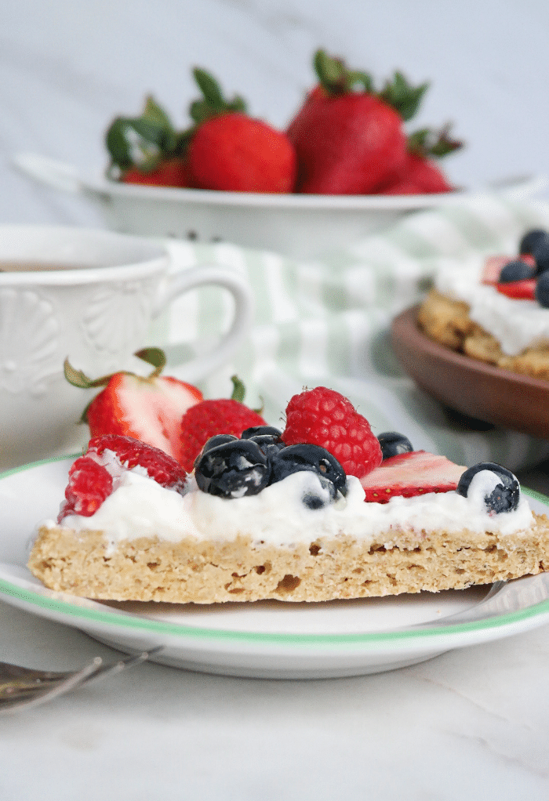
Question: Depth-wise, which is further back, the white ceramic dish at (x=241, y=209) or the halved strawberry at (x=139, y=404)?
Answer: the white ceramic dish

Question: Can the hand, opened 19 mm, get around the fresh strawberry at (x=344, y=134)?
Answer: no

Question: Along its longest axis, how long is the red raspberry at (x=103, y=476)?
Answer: roughly 22 mm

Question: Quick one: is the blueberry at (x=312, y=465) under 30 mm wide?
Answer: yes

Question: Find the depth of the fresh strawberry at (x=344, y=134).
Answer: roughly 465 mm

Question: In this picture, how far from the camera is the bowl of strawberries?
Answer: roughly 456 mm

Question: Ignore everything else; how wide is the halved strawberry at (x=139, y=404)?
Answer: roughly 29 mm

